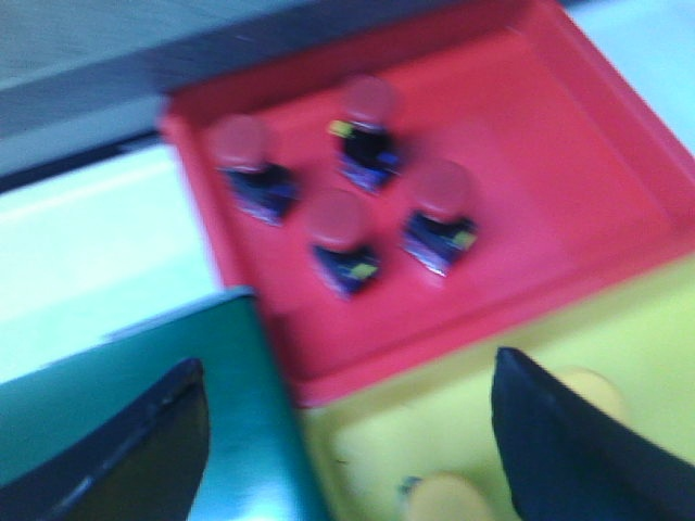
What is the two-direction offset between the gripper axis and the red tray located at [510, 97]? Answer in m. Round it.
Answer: Go 0.13 m to the right and 0.03 m up.
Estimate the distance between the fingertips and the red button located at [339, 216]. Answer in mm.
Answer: approx 191 mm
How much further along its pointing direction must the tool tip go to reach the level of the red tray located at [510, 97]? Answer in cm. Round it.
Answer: 35 cm or so.
